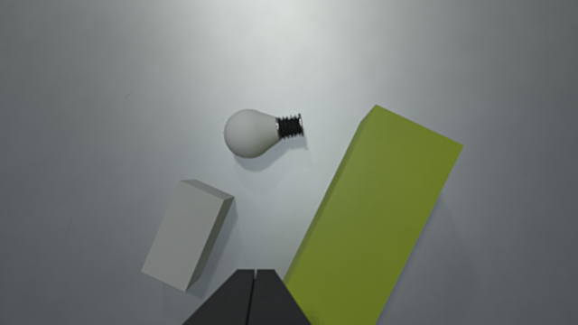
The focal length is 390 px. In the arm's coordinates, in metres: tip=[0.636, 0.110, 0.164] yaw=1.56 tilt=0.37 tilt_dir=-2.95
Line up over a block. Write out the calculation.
Block: at (369, 219)
Where the gripper would land: (293, 214)
Error right in the picture: about 0.046 m
Error up in the picture: about 0.006 m
Picture right, in the arm's axes = (cos(yaw), sin(yaw)) = (cos(1.56), sin(1.56)) = (0.011, 1.000)
Picture up, in the arm's axes = (-sin(yaw), cos(yaw)) = (-1.000, 0.011)
Move = error right * picture right + error up * picture up = 0.046 * (0.011, 1.000) + 0.006 * (-1.000, 0.011) = (-0.005, 0.046) m
New position = tip + move = (0.636, 0.110) + (-0.005, 0.046) = (0.631, 0.156) m
Distance to move = sqrt((-0.005)^2 + 0.046^2) = 0.046 m
Lined up before the move (within 0.02 m)? 0.046 >= 0.02, so no
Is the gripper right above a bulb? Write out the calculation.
Bulb: at (258, 132)
Where the gripper would land: (293, 214)
Error right in the picture: about -0.021 m
Error up in the picture: about 0.057 m
Picture right, in the arm's axes = (cos(yaw), sin(yaw)) = (cos(1.56), sin(1.56)) = (0.011, 1.000)
Picture up, in the arm's axes = (-sin(yaw), cos(yaw)) = (-1.000, 0.011)
Move = error right * picture right + error up * picture up = -0.021 * (0.011, 1.000) + 0.057 * (-1.000, 0.011) = (-0.057, -0.020) m
New position = tip + move = (0.636, 0.110) + (-0.057, -0.020) = (0.579, 0.090) m
Distance to move = sqrt((-0.057)^2 + (-0.020)^2) = 0.060 m
Lined up (within 0.02 m)? 0.060 >= 0.02, so no
